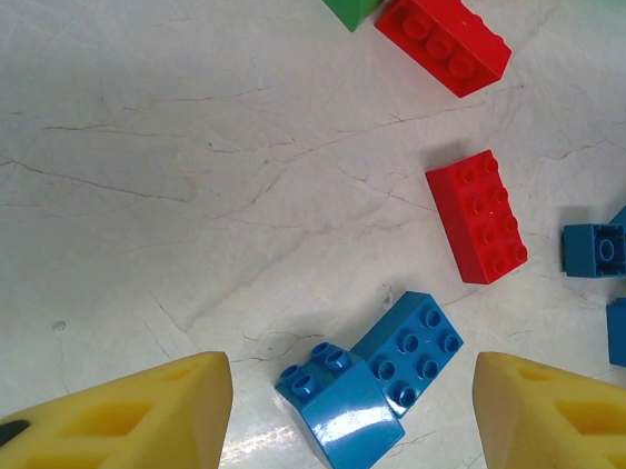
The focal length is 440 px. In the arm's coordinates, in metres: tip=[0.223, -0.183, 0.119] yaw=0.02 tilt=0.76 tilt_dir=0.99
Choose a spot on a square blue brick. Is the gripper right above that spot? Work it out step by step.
Square blue brick: pixel (594, 248)
Where the gripper would land: (236, 328)
Gap right in the picture ~ 0.198 m
Gap up in the picture ~ 0.036 m
Picture right, in the arm's axes = (cos(yaw), sin(yaw)) = (cos(0.02), sin(0.02)) = (1.000, 0.020)
Picture up, in the arm's axes = (-sin(yaw), cos(yaw)) = (-0.020, 1.000)
Move = gap right * picture right + gap up * picture up = 0.198 * (1.000, 0.020) + 0.036 * (-0.020, 1.000) = (0.197, 0.040) m
Target = tip + move = (0.223, -0.183) + (0.197, 0.040) = (0.420, -0.143) m
Length of the move = sqrt(0.197**2 + 0.040**2) = 0.201 m
Lined up (within 0.02 m)? 0.201 >= 0.02, so no
